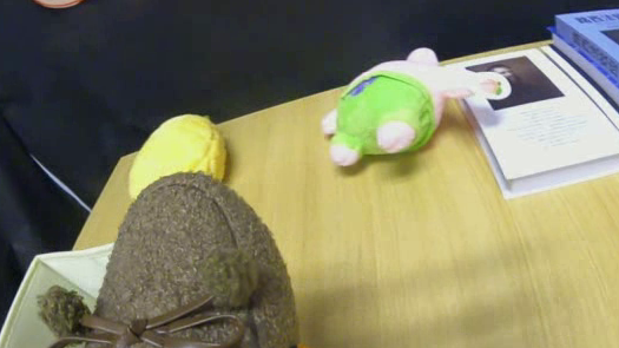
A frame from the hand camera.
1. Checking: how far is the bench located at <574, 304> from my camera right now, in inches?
approx. 10.4 inches
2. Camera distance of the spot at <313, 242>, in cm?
approx. 43.5 centimeters
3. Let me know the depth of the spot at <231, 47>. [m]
approx. 0.691 meters
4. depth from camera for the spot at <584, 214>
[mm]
approx. 323 millimeters
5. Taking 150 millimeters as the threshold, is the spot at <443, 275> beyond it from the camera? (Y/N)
Y
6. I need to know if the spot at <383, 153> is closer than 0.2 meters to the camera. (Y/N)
N
